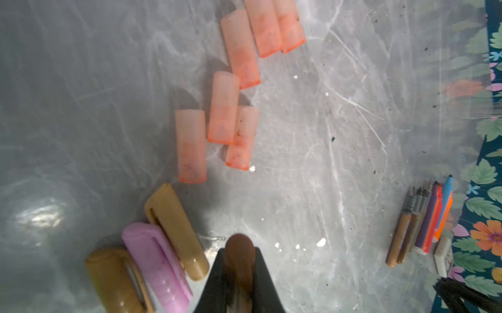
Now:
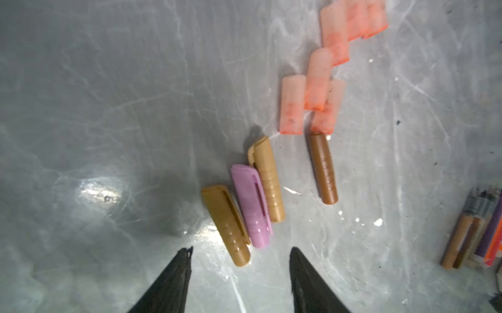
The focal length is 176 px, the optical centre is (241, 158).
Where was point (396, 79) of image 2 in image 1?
[326, 94]
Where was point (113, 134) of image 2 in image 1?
out of view
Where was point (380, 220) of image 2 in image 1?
[323, 239]
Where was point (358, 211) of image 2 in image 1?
[298, 237]
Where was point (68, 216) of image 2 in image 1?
out of view
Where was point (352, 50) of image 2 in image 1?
[271, 67]
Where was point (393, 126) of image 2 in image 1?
[328, 144]
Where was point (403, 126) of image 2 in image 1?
[338, 141]
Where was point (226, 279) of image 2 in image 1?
out of view
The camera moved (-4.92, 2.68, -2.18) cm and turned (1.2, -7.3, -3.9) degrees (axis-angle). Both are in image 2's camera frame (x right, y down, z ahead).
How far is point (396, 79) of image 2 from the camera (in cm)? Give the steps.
Same point in image 1: (326, 94)
Lens distortion: small
Corrected for the turn = (326, 94) rotated by (-1.2, 7.3, 3.9) degrees = (359, 101)
Disparity in x = 359 − 396 = -37 px
Pixels from centre = 359 − 241 = 118 px
Depth = (focal length × move right − pixels from centre × move ahead) ÷ disparity = (176 × (-4.92) − 118 × (-2.18)) ÷ (-37) = (-865.92 − (-257.24)) ÷ (-37) = -608.68 ÷ (-37) = 16.5 cm
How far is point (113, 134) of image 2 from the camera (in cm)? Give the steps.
Same point in image 1: out of view, so can't triangulate
Depth ≈ 9.1 cm
